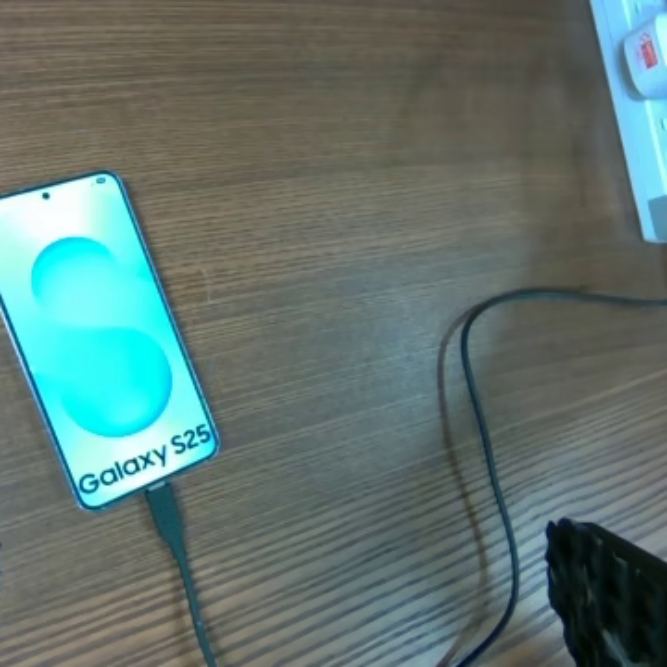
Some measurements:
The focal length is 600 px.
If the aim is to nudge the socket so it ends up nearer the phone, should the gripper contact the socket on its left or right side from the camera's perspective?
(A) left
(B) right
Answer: (B) right
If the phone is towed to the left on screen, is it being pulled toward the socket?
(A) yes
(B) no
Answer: (B) no
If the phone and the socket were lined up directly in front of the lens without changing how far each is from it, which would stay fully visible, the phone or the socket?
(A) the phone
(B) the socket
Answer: (A) the phone
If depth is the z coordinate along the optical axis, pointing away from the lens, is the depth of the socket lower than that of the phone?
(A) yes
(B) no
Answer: (B) no
